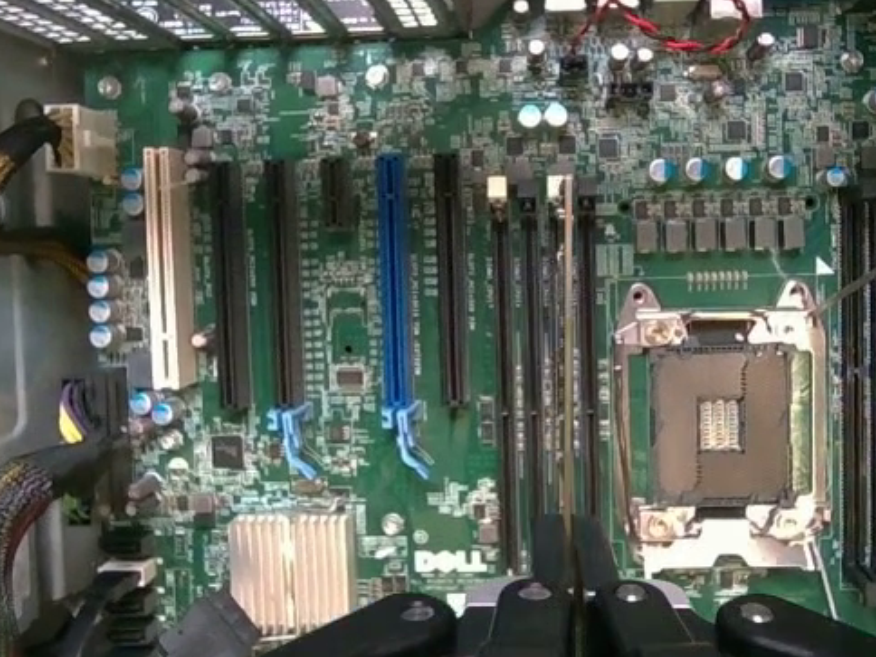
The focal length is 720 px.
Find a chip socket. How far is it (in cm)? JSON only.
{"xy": [723, 455], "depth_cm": 25.8}
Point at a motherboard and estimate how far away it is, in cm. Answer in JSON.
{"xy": [429, 295], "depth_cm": 26.2}
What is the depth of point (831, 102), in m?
0.26
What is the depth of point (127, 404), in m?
0.27
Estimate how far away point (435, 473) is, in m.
0.26
